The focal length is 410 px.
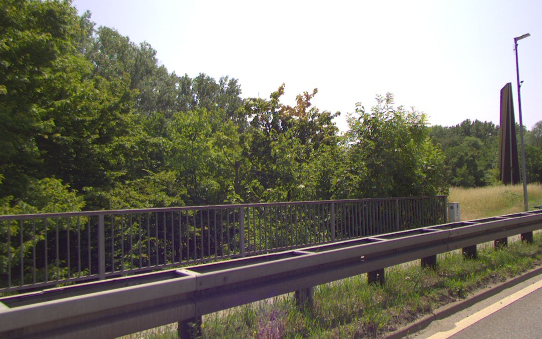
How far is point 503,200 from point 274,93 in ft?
59.6

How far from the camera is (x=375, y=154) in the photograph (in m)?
10.7

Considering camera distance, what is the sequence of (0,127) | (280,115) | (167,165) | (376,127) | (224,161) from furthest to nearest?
(280,115)
(224,161)
(167,165)
(376,127)
(0,127)

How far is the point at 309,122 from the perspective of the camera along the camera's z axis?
1485 centimetres

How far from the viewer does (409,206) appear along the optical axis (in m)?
11.2

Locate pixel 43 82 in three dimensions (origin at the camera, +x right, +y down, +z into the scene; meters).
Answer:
(-4.82, -1.76, 8.39)

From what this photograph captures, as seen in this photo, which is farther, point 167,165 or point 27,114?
point 167,165

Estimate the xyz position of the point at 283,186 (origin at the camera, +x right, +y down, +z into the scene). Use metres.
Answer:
(0.31, 0.43, 10.17)

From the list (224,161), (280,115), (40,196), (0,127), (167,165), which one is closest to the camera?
(0,127)

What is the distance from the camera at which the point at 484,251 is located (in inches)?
286

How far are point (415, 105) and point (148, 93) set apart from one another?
6588 cm

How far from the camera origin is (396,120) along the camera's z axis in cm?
1053

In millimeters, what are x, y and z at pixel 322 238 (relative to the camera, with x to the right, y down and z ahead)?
(1134, 1454, 8912)

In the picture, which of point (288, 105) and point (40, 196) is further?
point (288, 105)

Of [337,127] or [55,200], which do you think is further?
[337,127]

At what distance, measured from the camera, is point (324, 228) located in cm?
967

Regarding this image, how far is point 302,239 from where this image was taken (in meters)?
8.81

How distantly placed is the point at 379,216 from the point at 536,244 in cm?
312

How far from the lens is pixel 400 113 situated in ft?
36.0

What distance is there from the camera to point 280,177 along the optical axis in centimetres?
1035

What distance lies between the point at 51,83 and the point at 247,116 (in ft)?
24.6

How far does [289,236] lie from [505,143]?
148ft

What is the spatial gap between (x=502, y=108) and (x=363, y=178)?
151ft
